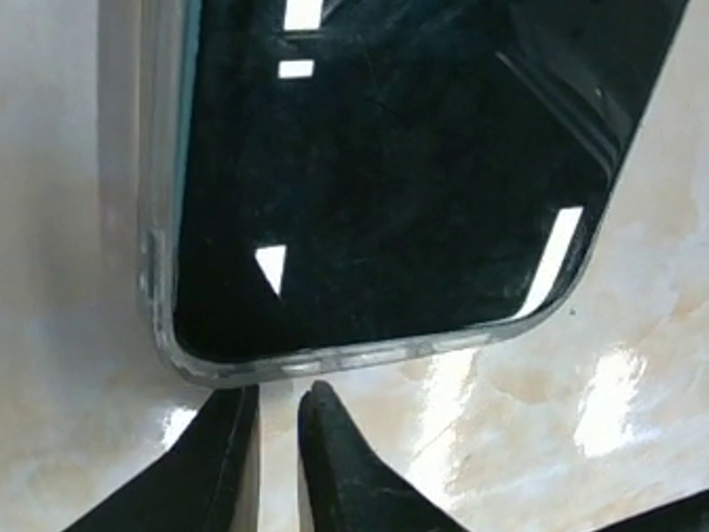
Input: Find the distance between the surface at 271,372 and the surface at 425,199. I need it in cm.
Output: Roughly 3.5 cm.
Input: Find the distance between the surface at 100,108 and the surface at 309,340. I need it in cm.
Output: Roughly 4.6 cm.
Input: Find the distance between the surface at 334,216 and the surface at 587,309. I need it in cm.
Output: Roughly 7.8 cm.
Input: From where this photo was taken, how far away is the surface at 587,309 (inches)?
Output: Approximately 7.3 in.
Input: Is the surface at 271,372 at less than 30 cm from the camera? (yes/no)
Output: Yes
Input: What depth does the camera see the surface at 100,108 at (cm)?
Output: It's 11.4 cm away.
